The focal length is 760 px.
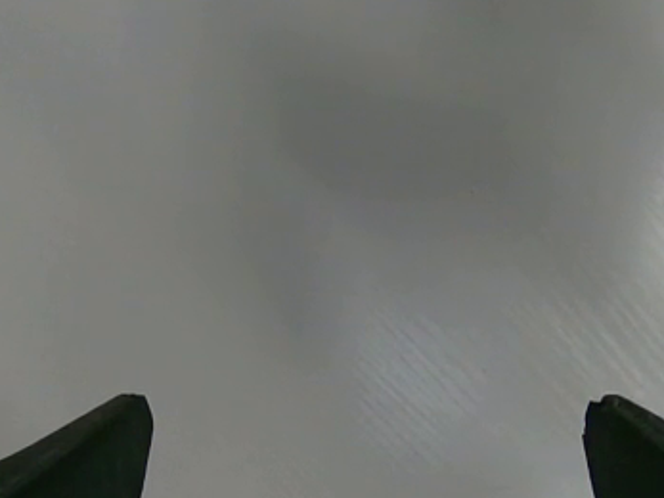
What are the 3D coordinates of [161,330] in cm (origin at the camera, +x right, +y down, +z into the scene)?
(-7.0, 3.4, 31.5)

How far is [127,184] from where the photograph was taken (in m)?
0.30

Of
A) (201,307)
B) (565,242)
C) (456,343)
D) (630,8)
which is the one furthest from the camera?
(201,307)

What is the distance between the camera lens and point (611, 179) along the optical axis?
24.6 centimetres

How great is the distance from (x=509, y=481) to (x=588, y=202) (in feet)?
0.37

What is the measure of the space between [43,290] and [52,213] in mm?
35

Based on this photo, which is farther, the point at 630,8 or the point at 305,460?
the point at 305,460

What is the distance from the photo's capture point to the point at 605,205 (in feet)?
0.81

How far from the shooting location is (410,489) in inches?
11.67

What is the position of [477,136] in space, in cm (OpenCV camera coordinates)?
(5.0, -3.8, 25.7)

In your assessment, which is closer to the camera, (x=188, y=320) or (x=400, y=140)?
(x=400, y=140)

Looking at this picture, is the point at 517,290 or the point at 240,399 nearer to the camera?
the point at 517,290

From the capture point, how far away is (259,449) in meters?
0.31

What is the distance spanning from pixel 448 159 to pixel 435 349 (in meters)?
0.07

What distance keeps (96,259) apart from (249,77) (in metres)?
0.10

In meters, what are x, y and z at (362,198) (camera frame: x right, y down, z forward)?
(0.011, -0.018, 0.274)

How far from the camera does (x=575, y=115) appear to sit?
245 millimetres

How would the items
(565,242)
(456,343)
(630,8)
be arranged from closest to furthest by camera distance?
(630,8) → (565,242) → (456,343)

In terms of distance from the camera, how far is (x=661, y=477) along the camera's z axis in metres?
0.10

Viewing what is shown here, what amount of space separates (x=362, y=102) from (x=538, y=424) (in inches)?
5.26

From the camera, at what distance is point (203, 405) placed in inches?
12.48

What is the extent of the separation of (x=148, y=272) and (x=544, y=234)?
6.19 inches

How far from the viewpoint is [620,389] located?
26.1 cm
